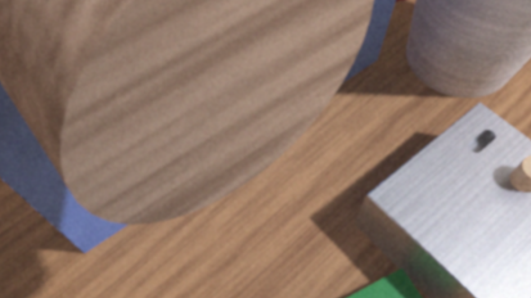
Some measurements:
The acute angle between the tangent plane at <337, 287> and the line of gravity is 90 deg.
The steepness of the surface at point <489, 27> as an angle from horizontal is 83 deg.
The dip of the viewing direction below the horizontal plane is 58 deg.
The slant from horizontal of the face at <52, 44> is 45 deg.
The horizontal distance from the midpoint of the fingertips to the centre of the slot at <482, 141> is 13 cm.
